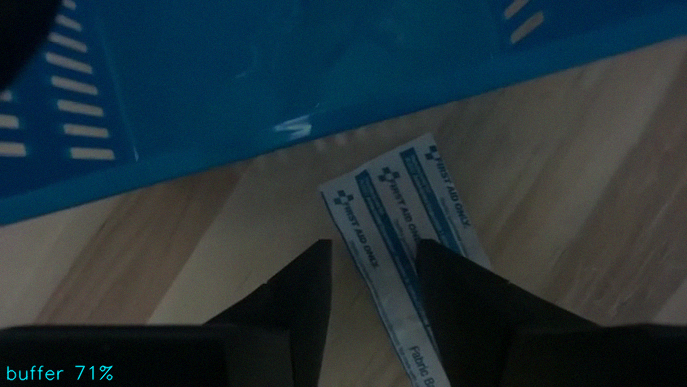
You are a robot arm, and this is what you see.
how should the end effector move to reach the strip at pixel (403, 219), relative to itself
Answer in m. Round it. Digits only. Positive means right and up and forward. (+0.01, +0.01, +0.01)
